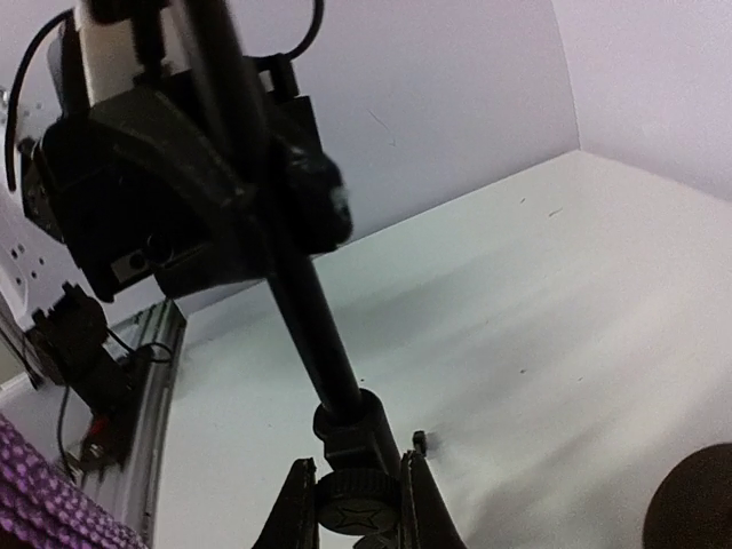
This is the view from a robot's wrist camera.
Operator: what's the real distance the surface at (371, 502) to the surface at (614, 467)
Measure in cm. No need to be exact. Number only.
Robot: 20
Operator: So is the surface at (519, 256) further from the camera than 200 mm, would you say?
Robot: yes
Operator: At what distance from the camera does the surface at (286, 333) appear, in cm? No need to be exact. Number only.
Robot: 44
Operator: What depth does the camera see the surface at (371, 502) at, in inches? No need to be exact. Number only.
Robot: 3
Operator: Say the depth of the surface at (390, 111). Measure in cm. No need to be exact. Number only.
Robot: 52
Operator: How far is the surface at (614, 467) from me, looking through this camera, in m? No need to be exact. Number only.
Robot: 0.19
